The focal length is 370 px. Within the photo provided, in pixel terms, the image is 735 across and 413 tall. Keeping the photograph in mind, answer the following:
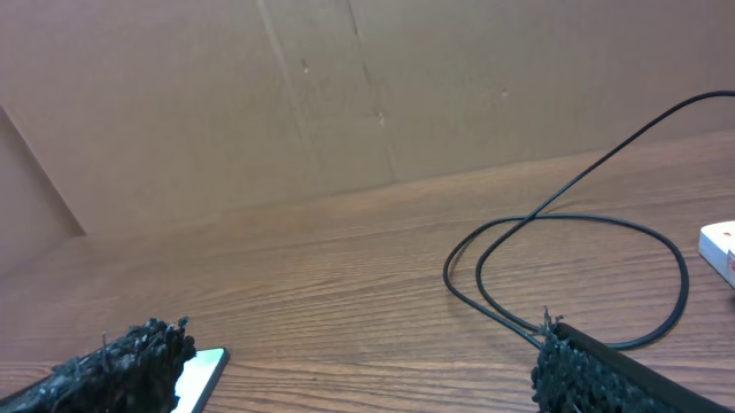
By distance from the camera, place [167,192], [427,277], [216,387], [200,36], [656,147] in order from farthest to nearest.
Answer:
[167,192] > [200,36] > [656,147] > [427,277] > [216,387]

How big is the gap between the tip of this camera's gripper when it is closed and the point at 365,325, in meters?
0.284

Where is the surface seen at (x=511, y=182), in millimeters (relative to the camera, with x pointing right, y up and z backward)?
(211, 31, -533)

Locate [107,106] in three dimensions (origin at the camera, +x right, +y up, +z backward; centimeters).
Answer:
(-50.7, 19.5, -72.8)

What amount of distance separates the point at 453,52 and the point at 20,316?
0.822 meters

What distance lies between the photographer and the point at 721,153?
17.58 inches

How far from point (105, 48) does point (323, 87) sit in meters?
0.421

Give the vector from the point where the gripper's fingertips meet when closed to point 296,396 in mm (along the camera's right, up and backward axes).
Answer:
(-57, -128, -220)

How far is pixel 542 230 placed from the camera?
1.365ft

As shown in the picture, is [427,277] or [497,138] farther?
[497,138]

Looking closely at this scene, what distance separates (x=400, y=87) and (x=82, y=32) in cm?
59.0

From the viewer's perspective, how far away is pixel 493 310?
0.337 m

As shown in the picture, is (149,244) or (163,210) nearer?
(149,244)

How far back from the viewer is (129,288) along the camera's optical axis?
0.592m

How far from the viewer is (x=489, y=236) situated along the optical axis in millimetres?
433

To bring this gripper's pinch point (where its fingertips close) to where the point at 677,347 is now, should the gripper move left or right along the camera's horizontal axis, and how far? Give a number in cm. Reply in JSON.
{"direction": "right", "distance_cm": 21.9}

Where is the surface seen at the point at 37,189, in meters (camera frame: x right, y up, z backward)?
(-0.790, 0.036, -0.891)

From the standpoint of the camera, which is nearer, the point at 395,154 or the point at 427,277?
the point at 427,277

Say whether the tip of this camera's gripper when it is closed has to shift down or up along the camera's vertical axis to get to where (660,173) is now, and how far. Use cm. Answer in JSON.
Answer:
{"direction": "up", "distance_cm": 7.2}

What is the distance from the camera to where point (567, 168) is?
522 millimetres

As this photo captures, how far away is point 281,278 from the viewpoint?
0.485 m

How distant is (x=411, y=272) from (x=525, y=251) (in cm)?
12.3

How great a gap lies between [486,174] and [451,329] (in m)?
0.316

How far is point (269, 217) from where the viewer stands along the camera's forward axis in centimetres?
68.3

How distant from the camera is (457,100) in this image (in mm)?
563

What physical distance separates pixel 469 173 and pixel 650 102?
25.7 cm

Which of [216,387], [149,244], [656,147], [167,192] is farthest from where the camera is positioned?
[167,192]
